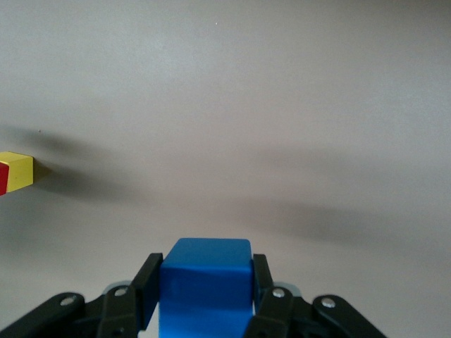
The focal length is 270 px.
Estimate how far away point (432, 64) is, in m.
0.36
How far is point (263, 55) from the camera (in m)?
0.38
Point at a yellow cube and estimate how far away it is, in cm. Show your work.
Position in the image: (19, 163)
Endpoints: (16, 153), (16, 189)
Size in pixels = 189 - 153 = 36 px
True size ≈ 5.9 cm
Depth = focal length * true size / size in pixels = 270 * 5.9 / 36 = 44.2 cm
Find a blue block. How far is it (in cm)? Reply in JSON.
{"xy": [206, 272], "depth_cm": 13.7}
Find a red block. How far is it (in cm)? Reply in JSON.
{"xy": [3, 168], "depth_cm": 40.8}
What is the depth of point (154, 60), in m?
0.40
